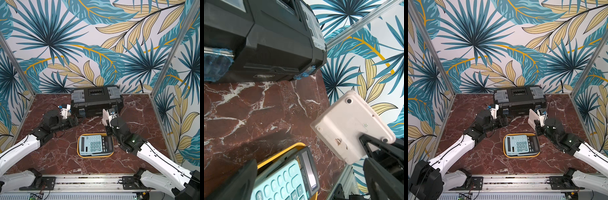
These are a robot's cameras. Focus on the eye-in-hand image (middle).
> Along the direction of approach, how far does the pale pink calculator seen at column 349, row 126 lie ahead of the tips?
Roughly 11.1 centimetres
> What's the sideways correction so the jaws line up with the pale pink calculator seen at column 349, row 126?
7.7 centimetres right
